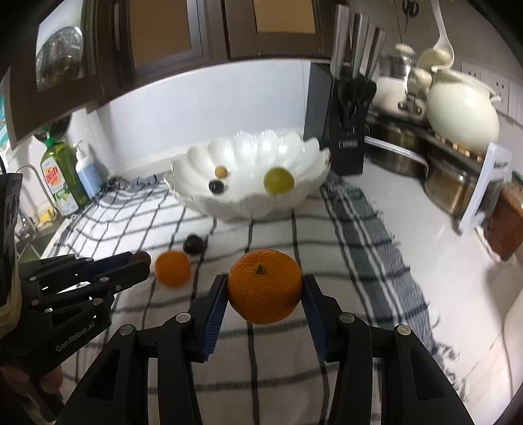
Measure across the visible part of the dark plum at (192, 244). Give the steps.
Physical size ≈ 2.9 cm
Edge pixels: (185, 240), (204, 252)
Size in pixels = √((204 − 185)² + (252 − 240)²) = 22 px
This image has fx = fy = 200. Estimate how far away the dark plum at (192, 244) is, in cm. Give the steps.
Depth = focal length × physical size ÷ size in pixels = 200 × 2.9 ÷ 22 = 26.4 cm
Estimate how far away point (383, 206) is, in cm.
30.0
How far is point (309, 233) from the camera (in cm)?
26.8
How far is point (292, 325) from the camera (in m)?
0.175
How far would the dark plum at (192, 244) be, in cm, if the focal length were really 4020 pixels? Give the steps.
Depth = focal length × physical size ÷ size in pixels = 4020 × 2.9 ÷ 22 = 529.9 cm
